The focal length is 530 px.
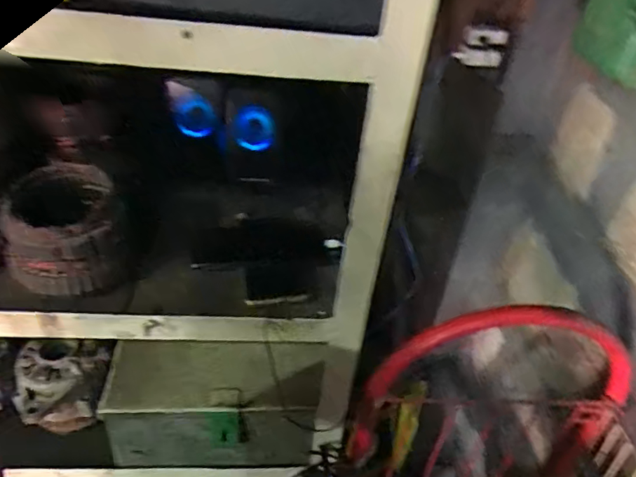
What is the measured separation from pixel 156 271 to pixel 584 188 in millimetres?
608

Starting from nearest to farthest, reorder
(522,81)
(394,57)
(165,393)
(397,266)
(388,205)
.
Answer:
(394,57) < (388,205) < (165,393) < (522,81) < (397,266)

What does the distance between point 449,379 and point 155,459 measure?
24.90 inches

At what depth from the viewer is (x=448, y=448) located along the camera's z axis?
113.5cm

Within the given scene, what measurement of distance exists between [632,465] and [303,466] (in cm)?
43.3

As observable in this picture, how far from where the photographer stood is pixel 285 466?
788 millimetres

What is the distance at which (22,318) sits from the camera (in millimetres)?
571

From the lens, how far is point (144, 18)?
38.6cm

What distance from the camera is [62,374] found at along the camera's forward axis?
0.75m

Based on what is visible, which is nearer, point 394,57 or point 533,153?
point 394,57

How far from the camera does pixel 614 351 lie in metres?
0.58

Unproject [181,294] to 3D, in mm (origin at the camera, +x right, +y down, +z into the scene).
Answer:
(-162, 66, 636)

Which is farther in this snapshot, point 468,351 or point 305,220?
point 468,351

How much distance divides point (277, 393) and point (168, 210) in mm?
287

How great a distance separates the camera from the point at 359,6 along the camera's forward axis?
1.601ft

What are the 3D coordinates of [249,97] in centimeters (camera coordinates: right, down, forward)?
(-9.3, -19.4, 73.7)

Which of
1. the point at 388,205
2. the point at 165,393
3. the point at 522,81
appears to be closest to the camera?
the point at 388,205

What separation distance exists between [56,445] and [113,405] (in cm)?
17.7

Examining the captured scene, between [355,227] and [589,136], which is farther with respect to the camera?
[589,136]

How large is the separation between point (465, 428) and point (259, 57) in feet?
3.19

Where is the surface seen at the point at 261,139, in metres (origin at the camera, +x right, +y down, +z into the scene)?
(-0.081, -0.145, 0.778)

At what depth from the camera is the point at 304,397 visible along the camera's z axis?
70.9 cm

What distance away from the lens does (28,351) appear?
76.0cm
